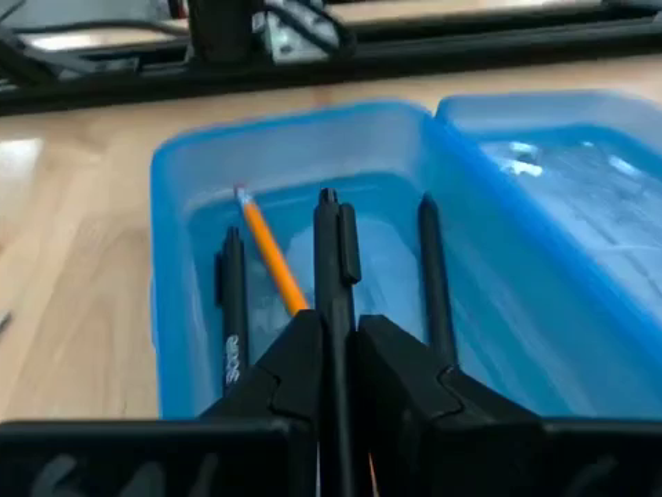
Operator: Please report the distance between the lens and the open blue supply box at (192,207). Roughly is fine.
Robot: Somewhere near 218 millimetres.
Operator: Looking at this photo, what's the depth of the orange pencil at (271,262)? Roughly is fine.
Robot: The camera is 189 millimetres from the orange pencil at (271,262).
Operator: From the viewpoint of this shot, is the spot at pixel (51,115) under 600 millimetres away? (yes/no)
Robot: yes
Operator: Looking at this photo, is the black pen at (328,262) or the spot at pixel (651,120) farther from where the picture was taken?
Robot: The spot at pixel (651,120) is the farther one.
